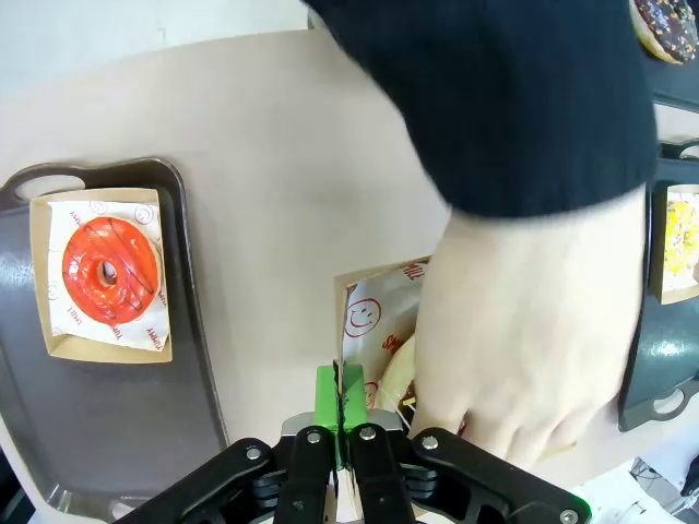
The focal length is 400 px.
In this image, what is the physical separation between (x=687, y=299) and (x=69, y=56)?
0.814m

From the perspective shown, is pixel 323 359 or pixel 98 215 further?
pixel 323 359

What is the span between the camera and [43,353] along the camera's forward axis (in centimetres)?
31.6

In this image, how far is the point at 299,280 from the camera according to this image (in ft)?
1.126

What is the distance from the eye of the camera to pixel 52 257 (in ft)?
0.926

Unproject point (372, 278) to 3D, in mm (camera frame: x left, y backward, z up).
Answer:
(-9, -156, -5)

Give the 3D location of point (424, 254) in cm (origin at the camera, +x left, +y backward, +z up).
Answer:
(-6.9, -35.6, 1.1)

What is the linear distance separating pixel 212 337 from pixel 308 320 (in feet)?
0.296

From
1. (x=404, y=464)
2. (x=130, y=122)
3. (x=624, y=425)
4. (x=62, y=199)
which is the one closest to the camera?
(x=404, y=464)

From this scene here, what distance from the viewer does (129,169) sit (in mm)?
283

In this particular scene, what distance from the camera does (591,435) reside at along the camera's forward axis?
17.36 inches

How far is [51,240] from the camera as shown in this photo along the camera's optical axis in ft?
0.919

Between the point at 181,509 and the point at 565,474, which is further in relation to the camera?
the point at 565,474

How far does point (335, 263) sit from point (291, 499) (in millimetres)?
275

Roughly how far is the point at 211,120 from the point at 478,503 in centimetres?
32.6

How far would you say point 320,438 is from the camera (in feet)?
0.331

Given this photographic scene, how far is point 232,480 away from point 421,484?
0.164ft

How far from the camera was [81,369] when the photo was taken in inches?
12.81

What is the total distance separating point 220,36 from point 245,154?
0.371 ft

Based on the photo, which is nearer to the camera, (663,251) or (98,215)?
(98,215)

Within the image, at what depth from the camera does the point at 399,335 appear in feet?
0.569

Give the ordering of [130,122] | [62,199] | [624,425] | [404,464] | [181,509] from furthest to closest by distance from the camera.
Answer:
[624,425], [130,122], [62,199], [404,464], [181,509]

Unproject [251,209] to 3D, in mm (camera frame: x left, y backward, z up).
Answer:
(82, -326, 49)
